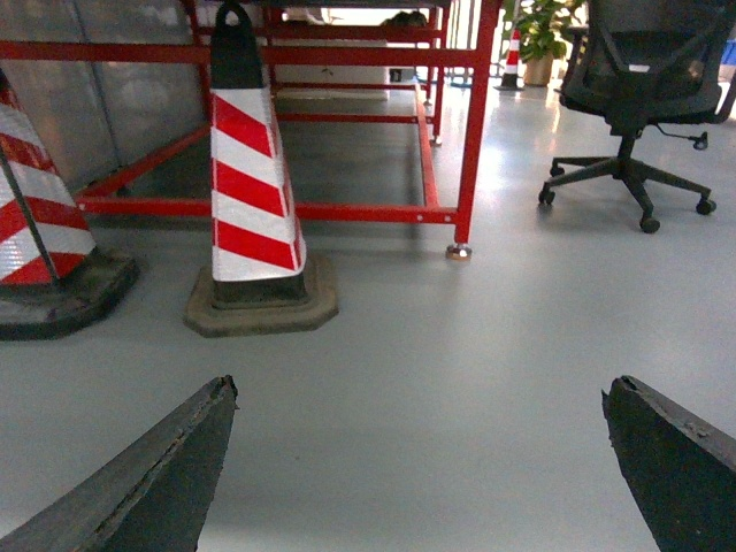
distance camera the point at column 654, row 240 -> 60.7in
How far is the point at column 251, row 125 away from the point at column 221, row 257? -> 11.7in
Find out if the point at column 116, row 156 is farther than 40in from the camera -> yes
Camera distance of the point at column 251, row 125? -> 37.3in
